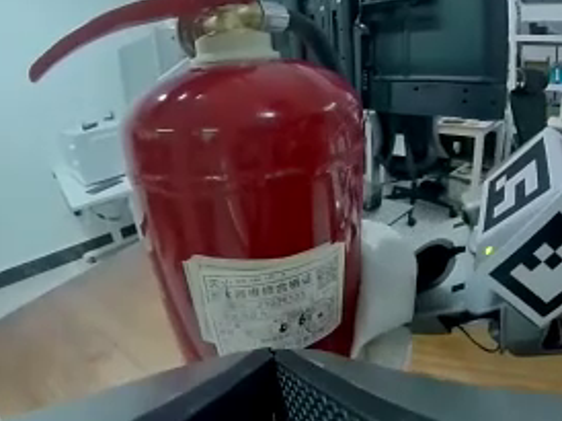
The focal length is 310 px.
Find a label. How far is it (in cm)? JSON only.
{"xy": [269, 296], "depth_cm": 13.1}
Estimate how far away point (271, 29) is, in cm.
15.7
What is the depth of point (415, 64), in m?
0.875
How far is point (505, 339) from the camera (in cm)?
16.1
